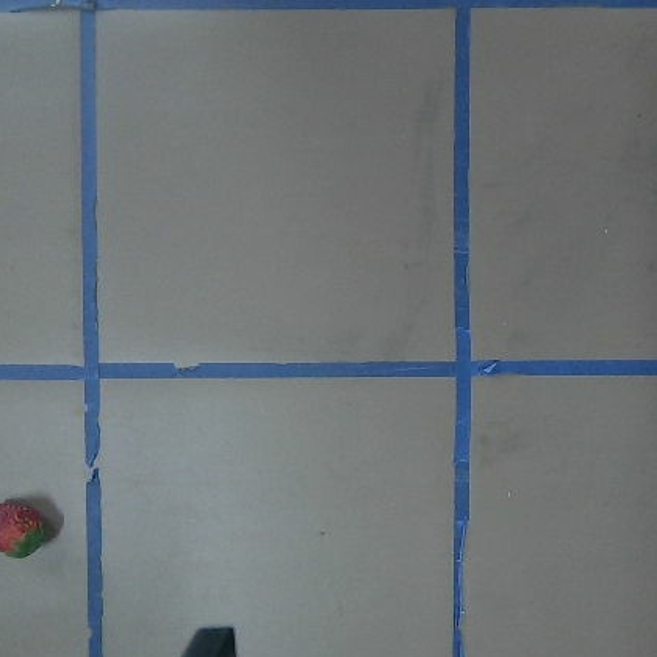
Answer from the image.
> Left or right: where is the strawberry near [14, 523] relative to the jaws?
Left
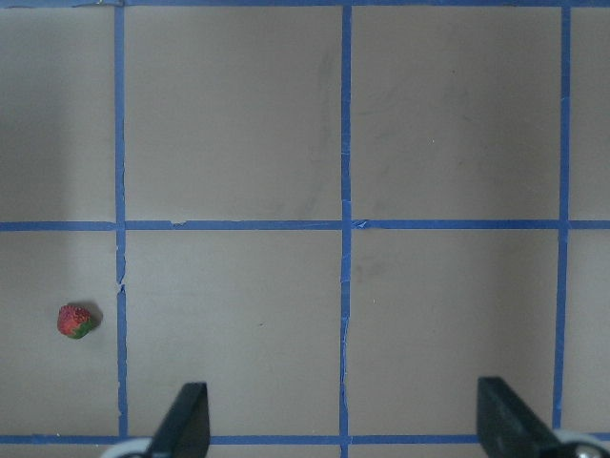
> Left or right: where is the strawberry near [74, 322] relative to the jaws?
Left
